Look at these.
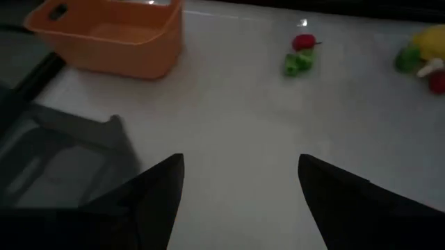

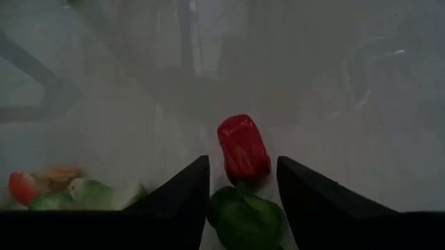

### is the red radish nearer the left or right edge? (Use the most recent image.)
Left.

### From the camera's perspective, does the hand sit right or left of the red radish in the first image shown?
Left.

